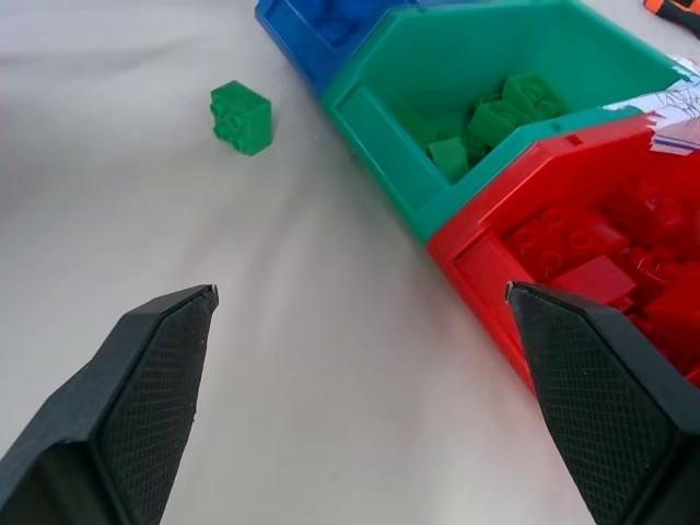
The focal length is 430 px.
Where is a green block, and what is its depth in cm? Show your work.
Location: (242, 112)
Opposite edges: (212, 101), (272, 136)
Apparent size = sqrt((272 - 212)^2 + (136 - 101)^2) = 69 px
Physical size: about 3.9 cm
Depth = focal length * physical size / apparent size = 430 * 3.9 / 69 = 24.3 cm
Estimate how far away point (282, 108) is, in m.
0.291
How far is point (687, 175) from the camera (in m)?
0.241
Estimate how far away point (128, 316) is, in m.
0.074
